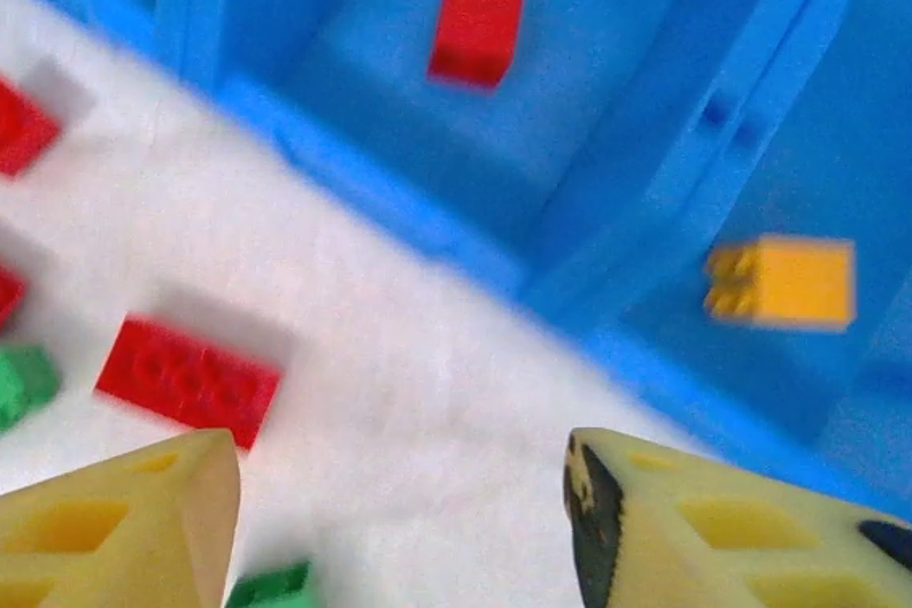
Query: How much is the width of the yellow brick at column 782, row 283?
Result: about 1.4 inches
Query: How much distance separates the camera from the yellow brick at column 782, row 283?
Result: about 9.7 inches
